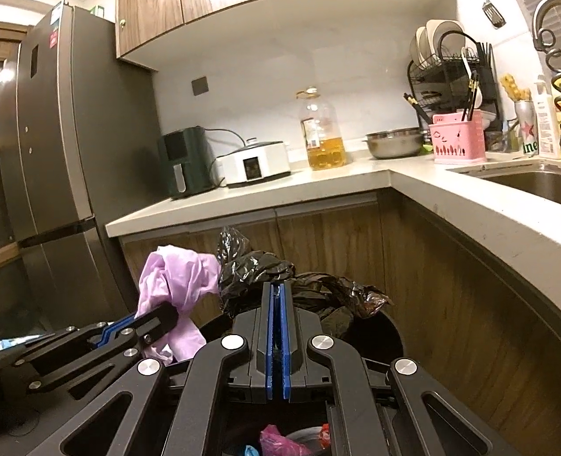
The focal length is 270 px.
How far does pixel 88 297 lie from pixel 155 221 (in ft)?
1.48

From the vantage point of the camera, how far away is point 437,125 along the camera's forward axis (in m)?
0.59

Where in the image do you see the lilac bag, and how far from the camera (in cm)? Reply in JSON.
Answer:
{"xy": [177, 279], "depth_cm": 16.2}

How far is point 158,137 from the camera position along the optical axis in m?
1.25

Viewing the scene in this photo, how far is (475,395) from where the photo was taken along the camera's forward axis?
27.1 cm

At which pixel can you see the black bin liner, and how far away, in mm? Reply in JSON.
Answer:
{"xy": [262, 274], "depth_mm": 147}

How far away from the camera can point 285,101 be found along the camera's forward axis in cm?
117.6

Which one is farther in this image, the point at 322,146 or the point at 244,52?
the point at 244,52

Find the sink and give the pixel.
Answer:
(551,191)

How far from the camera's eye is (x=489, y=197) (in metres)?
0.25

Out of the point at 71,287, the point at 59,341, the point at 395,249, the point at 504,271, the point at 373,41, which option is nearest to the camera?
the point at 59,341

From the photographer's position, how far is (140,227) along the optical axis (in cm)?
82.8

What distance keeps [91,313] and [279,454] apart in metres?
0.96

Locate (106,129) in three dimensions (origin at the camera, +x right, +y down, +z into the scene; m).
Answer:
(-0.710, -0.398, 0.870)

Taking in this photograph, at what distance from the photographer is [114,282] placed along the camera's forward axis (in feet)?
2.79

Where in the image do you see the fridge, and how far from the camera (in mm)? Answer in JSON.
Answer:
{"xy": [55, 163], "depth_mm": 678}

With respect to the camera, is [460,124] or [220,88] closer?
[460,124]

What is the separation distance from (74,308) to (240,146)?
1.09 metres

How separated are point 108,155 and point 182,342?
103.1cm

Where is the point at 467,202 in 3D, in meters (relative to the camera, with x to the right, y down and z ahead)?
(0.226, -0.029, 0.265)

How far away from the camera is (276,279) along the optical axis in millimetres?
144
